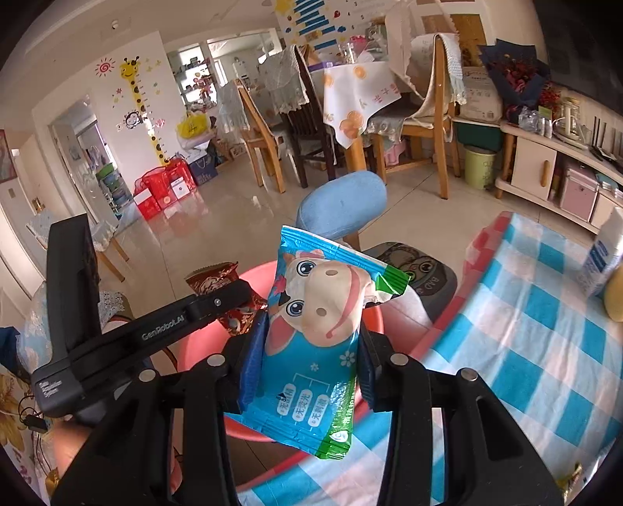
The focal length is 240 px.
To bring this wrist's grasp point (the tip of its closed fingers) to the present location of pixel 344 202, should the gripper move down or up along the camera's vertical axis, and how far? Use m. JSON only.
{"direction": "up", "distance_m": 0.152}

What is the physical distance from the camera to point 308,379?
0.094 m

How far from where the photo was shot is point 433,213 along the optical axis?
3.608ft

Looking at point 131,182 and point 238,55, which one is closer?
point 131,182

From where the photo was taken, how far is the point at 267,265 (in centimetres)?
29.5

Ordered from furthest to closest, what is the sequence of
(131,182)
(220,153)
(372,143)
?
(220,153), (131,182), (372,143)

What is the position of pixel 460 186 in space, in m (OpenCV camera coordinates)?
(0.939, -0.414, 1.205)

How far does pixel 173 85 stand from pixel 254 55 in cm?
237.4

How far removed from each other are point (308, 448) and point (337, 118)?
119.1 centimetres

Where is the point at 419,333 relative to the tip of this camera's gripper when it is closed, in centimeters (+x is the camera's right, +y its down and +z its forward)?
(12.3, 5.2, 10.5)

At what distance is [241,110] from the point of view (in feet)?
4.250

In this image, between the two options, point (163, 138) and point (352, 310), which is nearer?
point (352, 310)

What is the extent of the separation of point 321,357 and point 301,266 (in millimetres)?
48

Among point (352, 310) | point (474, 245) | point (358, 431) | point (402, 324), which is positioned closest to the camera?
point (352, 310)

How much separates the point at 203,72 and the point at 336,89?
3.407m

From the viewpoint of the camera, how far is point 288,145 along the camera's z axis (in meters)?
1.502

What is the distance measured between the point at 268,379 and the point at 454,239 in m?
1.089

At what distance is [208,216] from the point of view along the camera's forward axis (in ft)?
5.999

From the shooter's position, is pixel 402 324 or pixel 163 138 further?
pixel 163 138

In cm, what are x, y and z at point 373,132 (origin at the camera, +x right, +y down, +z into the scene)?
(36.8, -68.2, 117.6)

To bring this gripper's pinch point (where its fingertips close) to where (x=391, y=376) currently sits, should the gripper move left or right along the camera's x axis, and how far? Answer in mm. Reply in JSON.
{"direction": "right", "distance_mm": 28}

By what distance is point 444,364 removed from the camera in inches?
7.50

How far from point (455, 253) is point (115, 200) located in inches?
151.38

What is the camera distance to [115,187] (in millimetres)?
2461

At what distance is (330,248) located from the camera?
13.5cm

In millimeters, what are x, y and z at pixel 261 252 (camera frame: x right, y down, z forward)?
(-247, -9, 1257)

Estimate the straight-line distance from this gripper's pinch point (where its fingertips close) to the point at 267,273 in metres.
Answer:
0.177
